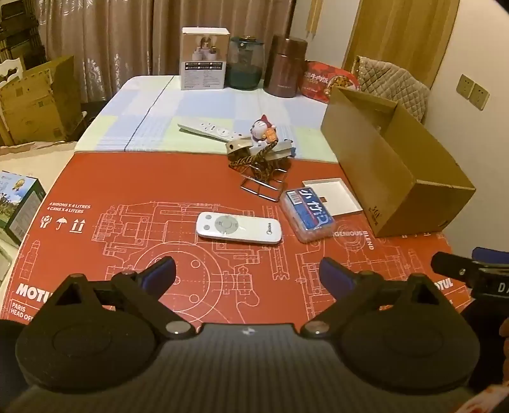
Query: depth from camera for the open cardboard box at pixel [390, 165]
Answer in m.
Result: 0.318 meters
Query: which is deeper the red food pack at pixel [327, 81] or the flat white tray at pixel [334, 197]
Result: The red food pack
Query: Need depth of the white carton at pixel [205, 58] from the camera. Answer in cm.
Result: 58.2 centimeters
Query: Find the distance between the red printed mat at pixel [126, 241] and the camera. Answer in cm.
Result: 29.8 centimeters
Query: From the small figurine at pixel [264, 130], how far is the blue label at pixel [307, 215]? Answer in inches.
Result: 8.8 inches
